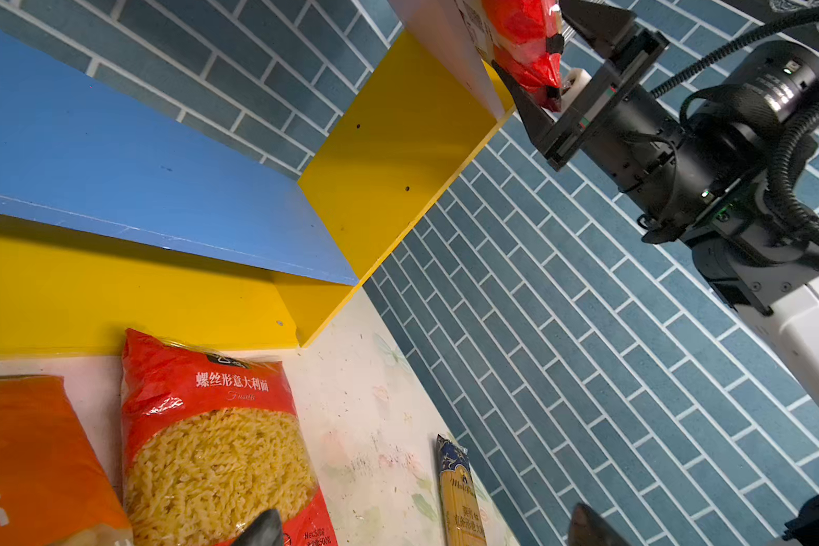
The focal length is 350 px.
Please estimate the fingertips' distance from the bag at (x=31, y=520). Reply in plain English.
Answer:
Straight-line range from the fingertips to the bag at (x=31, y=520): 22.2 cm.
Estimate how far from the lens the red spaghetti pack at (x=215, y=454) is. Answer in a sentence.
Answer:
Seen from the camera, the red spaghetti pack at (x=215, y=454) lies at a depth of 30.2 cm.
Operator question: is the red spaghetti pack at (x=215, y=454) to the gripper's left in this view? Return a boolean.
Answer:
true
